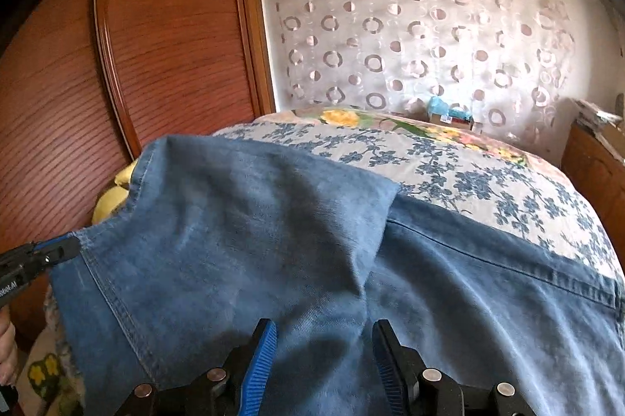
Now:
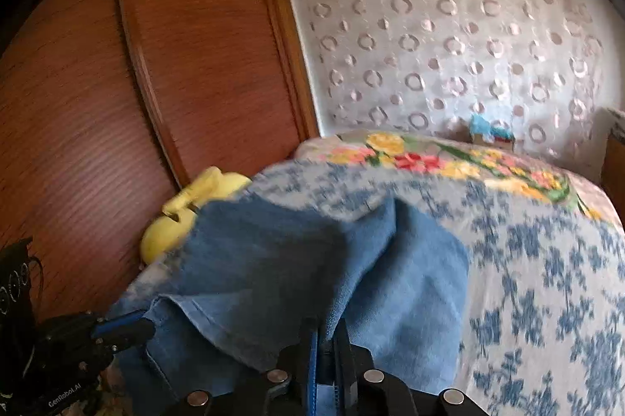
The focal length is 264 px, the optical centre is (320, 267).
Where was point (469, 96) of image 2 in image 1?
[429, 78]
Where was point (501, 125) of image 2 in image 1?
[460, 107]
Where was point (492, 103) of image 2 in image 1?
[453, 86]
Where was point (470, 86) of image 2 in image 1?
[431, 69]
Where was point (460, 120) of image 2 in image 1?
[419, 101]
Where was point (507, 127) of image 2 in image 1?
[466, 110]
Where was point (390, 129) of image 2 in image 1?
[346, 107]
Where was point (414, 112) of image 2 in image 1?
[373, 92]
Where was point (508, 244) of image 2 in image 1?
[457, 186]
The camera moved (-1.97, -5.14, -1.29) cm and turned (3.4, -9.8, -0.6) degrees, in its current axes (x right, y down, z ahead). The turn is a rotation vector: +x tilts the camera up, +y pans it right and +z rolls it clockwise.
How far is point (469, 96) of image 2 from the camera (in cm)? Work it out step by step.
Match in image 1: (429, 78)
Lens distortion: too large to triangulate
Estimated depth ≈ 132.7 cm
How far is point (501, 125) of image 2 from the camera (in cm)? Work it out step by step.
Match in image 1: (460, 107)
Lens distortion: too large to triangulate
Estimated depth ≈ 132.9 cm
